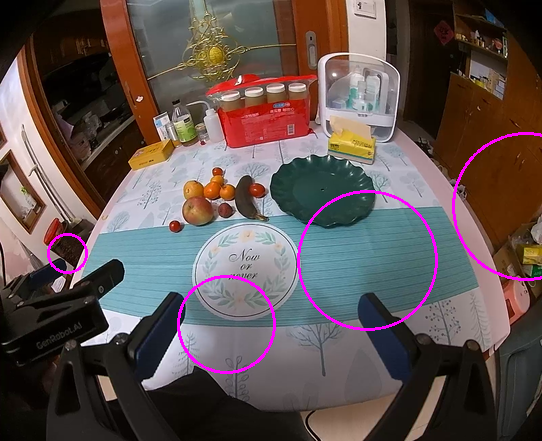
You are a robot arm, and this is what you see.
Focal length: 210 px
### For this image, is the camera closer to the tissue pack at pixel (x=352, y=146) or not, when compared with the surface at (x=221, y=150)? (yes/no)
yes

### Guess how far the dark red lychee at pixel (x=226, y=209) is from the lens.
44.4 centimetres

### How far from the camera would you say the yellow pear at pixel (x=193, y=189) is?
47.8 centimetres

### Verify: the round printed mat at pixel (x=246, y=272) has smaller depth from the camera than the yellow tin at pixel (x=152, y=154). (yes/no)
yes

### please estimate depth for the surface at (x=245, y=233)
42.2 centimetres

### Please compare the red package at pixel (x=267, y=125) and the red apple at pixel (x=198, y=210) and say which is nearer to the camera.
the red apple

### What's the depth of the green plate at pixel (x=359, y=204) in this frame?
41.9 centimetres

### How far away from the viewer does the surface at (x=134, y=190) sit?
60.6 centimetres

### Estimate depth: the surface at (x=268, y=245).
39.7 centimetres

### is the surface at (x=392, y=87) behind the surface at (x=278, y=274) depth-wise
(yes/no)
yes

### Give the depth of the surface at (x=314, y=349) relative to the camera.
26.1 centimetres

